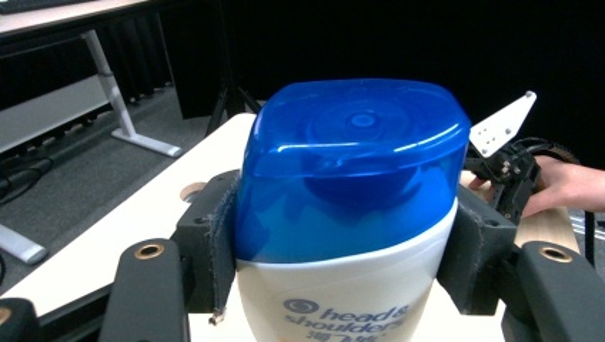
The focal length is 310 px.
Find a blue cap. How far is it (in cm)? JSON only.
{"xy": [356, 150], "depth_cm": 6.1}
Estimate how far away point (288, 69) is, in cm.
122.8
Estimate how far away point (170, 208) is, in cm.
44.8
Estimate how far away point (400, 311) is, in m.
0.079
